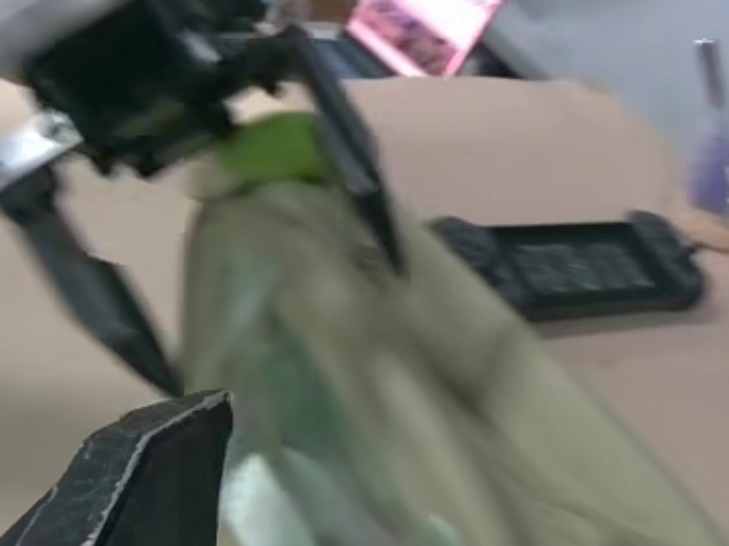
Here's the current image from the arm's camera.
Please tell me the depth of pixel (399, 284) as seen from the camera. 250 mm
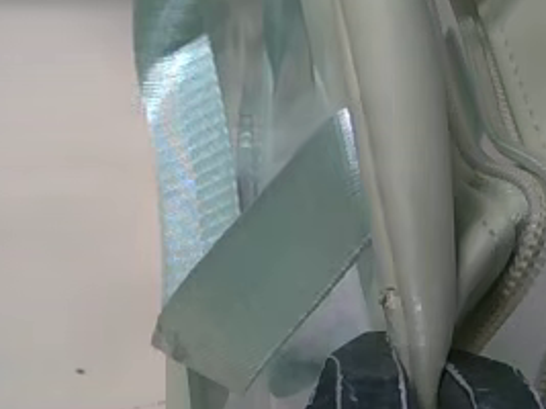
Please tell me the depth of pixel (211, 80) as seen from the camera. 211 mm
